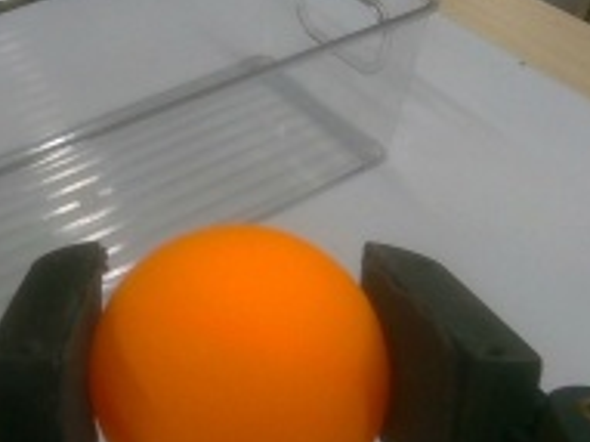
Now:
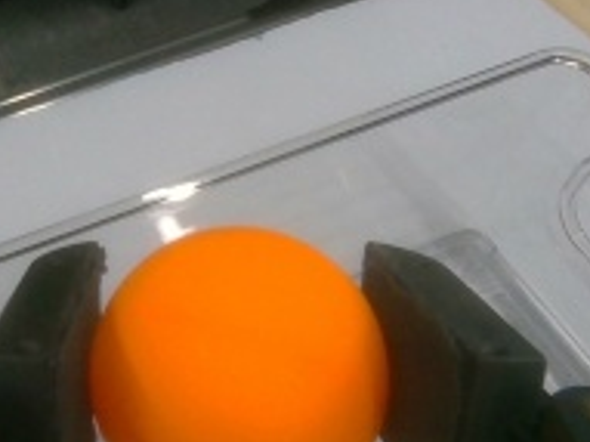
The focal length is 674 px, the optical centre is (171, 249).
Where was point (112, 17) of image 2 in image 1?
hidden
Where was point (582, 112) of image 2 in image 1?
out of view
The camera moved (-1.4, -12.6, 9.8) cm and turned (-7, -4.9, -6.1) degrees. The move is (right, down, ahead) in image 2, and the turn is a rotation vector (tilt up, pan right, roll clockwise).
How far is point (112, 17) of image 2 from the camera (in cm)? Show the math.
In image 1: hidden, so can't triangulate
Estimated depth ≈ 130.1 cm
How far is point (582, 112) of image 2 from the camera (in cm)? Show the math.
In image 1: out of view, so can't triangulate
Estimated depth ≈ 17.1 cm
